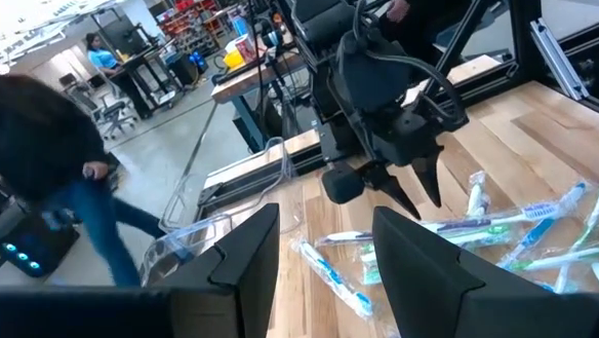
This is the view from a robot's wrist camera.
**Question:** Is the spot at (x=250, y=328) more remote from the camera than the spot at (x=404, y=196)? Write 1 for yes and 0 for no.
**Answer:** 0

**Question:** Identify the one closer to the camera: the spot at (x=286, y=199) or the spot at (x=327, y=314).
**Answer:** The spot at (x=327, y=314)

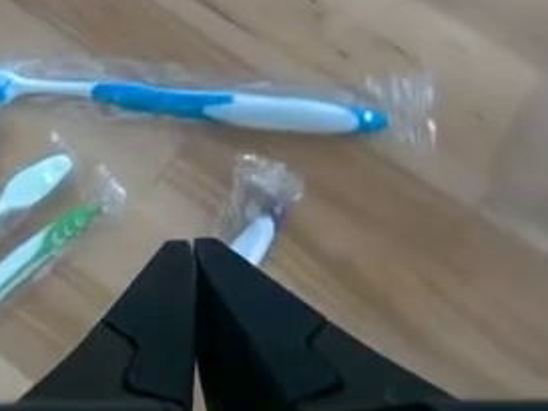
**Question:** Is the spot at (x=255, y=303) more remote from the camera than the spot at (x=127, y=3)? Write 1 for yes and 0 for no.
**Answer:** 0

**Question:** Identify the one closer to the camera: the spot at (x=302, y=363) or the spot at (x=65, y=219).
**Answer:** The spot at (x=302, y=363)

